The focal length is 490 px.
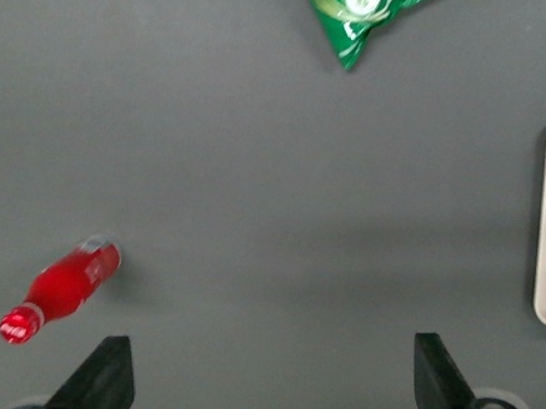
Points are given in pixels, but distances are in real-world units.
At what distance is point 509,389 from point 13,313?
0.581 meters

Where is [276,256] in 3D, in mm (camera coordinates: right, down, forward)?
(5, 62, 588)

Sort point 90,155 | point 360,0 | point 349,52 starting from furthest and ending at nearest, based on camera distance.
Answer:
point 90,155 > point 349,52 > point 360,0

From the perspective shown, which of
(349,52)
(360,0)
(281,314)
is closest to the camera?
(360,0)

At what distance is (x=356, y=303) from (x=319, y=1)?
35.4 cm

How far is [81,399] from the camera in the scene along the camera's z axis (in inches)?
4.79

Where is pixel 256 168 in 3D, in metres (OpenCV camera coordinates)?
(-0.018, -0.042, 0.566)

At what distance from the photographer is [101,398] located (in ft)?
0.435

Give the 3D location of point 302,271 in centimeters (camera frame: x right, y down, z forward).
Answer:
(3.7, 8.1, 59.2)

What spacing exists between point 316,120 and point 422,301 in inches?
10.25

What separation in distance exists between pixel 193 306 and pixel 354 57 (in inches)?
13.75

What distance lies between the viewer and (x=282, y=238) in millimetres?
583

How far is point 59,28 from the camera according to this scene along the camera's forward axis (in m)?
0.535

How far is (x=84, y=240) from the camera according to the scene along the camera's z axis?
0.587 meters

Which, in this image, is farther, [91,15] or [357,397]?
[357,397]

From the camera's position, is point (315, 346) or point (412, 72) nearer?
point (412, 72)

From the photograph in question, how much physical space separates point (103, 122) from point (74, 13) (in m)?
0.122

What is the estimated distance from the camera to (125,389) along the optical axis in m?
0.151

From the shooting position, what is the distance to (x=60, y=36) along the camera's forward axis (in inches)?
21.15

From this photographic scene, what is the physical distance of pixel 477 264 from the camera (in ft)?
1.926

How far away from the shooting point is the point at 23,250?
592mm

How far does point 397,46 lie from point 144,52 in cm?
28.4

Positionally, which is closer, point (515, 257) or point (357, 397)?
point (515, 257)
